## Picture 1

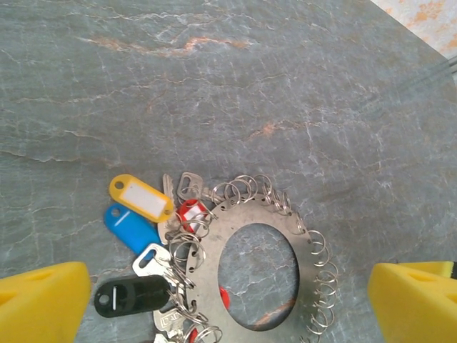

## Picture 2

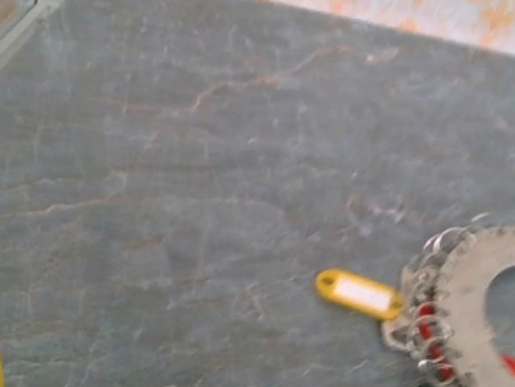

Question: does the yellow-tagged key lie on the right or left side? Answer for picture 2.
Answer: right

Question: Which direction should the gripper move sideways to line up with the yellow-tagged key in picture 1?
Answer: left

